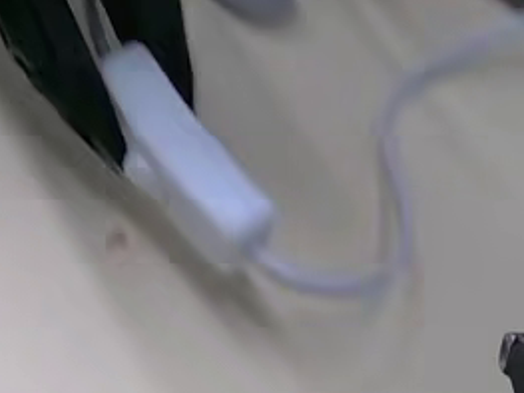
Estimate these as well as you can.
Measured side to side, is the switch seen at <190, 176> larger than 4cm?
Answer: no
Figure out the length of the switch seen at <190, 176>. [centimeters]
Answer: 6.2cm.
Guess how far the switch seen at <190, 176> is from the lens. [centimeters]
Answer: The switch seen at <190, 176> sits about 19.3cm away.
